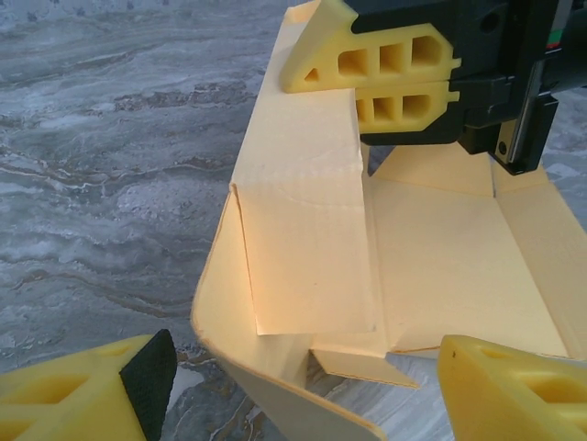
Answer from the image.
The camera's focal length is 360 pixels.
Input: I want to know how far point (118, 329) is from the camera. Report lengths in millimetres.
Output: 165 millimeters
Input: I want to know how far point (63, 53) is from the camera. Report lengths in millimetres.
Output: 340 millimeters
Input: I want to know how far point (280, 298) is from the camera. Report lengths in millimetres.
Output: 106 millimeters
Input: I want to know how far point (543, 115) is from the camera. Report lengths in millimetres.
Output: 137 millimeters
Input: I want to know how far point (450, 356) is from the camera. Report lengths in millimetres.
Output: 86 millimeters
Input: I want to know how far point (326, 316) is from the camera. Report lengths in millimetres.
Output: 105 millimeters
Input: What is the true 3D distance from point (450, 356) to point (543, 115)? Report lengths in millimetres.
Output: 107 millimeters
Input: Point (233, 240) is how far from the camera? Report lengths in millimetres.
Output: 100 millimeters
